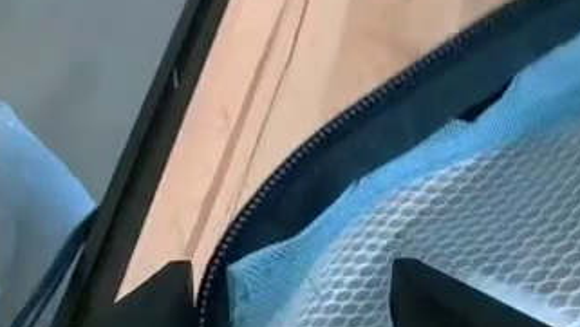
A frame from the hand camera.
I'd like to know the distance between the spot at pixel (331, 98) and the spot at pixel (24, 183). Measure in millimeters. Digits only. 399
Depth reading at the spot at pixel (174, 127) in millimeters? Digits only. 232
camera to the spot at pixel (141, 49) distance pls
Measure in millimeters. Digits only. 1325
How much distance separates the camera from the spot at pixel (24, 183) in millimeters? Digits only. 523
